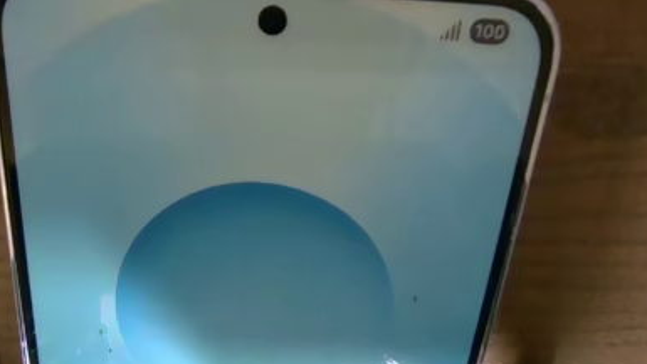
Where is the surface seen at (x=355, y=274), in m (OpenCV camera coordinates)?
(0.005, 0.014, 0.083)

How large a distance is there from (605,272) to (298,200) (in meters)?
0.05

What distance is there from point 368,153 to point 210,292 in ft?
0.10

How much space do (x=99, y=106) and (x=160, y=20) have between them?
14 millimetres

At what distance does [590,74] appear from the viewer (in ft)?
0.27

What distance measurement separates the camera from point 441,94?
77 mm

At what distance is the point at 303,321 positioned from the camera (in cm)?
8.4

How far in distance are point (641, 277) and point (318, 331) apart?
53 millimetres

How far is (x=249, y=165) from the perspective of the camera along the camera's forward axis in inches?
2.99

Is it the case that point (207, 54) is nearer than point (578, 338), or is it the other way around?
point (207, 54)

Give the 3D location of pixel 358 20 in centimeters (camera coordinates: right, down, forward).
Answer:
(0.4, -2.1, 7.3)

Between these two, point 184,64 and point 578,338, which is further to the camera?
point 578,338

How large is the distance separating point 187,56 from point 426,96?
32 mm

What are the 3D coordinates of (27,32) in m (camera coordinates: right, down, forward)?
(-0.038, -0.019, 0.068)

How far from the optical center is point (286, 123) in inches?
2.96

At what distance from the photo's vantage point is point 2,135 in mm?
72

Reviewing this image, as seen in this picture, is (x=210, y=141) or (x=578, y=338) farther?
(x=578, y=338)

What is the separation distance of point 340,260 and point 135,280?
0.03 meters

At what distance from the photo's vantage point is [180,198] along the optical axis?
0.08 meters

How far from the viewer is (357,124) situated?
0.08 meters

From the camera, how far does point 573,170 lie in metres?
0.09
